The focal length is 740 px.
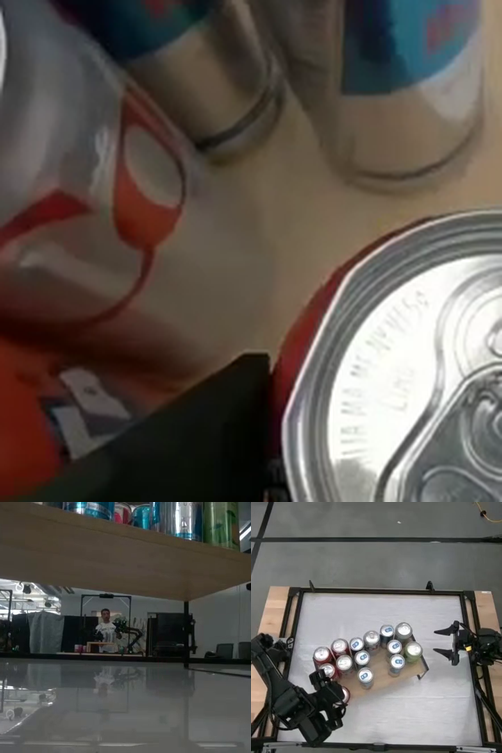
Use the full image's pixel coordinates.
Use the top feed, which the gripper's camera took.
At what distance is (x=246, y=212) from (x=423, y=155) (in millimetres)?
59

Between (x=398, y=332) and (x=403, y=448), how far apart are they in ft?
0.04

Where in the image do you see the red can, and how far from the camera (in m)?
(498, 437), 0.081 m

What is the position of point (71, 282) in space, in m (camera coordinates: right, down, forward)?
(-0.031, 0.006, 0.143)

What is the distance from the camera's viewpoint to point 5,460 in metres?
0.11

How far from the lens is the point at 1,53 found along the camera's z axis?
0.12m

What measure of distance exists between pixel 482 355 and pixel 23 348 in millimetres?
82

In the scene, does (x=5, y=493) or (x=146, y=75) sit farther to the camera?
(x=146, y=75)

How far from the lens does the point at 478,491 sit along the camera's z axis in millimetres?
79

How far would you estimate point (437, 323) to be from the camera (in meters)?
0.09

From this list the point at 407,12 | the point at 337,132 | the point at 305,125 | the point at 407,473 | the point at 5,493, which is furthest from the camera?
the point at 305,125

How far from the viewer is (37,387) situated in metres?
0.12

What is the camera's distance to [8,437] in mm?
112

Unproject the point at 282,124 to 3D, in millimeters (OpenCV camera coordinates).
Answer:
(11, -41, 243)

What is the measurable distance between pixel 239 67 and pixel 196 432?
5.72 inches

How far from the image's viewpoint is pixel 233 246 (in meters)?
0.20

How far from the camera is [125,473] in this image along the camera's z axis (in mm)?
72

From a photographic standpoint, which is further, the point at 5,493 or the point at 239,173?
the point at 239,173
